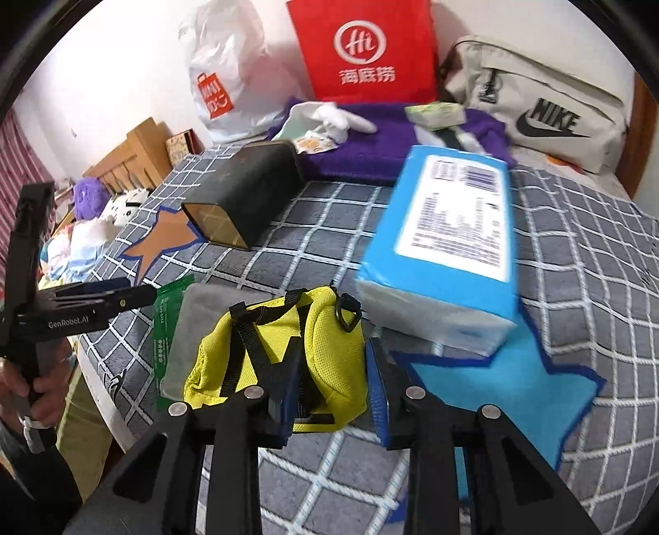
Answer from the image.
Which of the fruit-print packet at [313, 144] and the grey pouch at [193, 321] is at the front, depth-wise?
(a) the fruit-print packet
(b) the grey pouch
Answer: (b) the grey pouch
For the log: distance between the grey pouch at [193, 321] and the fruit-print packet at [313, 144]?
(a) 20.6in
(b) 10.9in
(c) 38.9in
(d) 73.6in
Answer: (b) 10.9in
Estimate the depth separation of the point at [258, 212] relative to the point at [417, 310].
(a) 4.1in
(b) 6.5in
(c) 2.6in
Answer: (a) 4.1in
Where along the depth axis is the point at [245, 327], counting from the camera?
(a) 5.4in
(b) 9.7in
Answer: (a) 5.4in
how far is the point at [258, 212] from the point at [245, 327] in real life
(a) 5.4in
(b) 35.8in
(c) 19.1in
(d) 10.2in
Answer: (a) 5.4in
